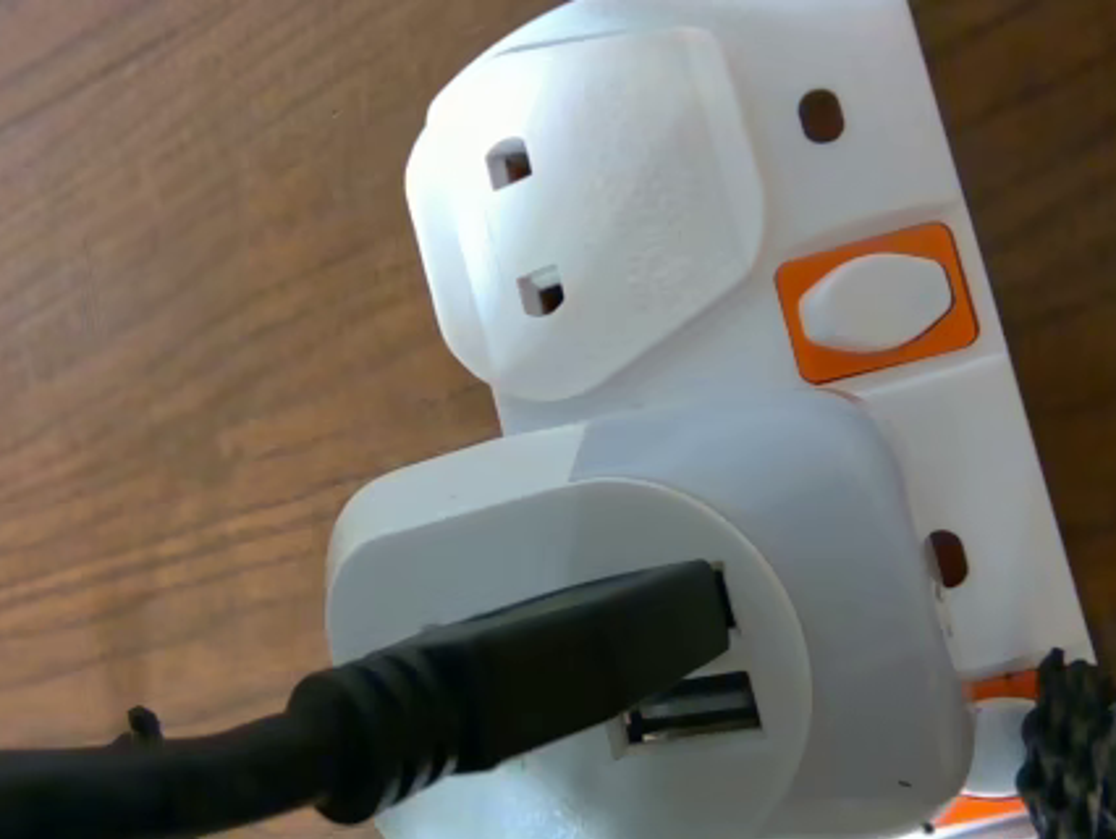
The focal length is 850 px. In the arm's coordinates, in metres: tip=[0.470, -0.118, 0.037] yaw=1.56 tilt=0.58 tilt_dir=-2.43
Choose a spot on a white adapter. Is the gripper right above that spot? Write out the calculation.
White adapter: pixel (737, 483)
Spot straight below the gripper: (574, 780)
Offset right in the picture ≈ 0.021 m
Offset up in the picture ≈ 0.033 m
Picture right, in the arm's axes = (cos(yaw), sin(yaw)) = (cos(1.56), sin(1.56)) = (0.011, 1.000)
Picture up, in the arm's axes = (-sin(yaw), cos(yaw)) = (-1.000, 0.011)
Move = offset right · picture right + offset up · picture up = 0.021 · (0.011, 1.000) + 0.033 · (-1.000, 0.011) = (-0.033, 0.021) m
New position = tip + move = (0.470, -0.118) + (-0.033, 0.021) = (0.437, -0.097) m
Length of the move = √((-0.033)² + 0.021²) = 0.039 m
Lined up (within 0.02 m)? 0.039 ≥ 0.02, so no
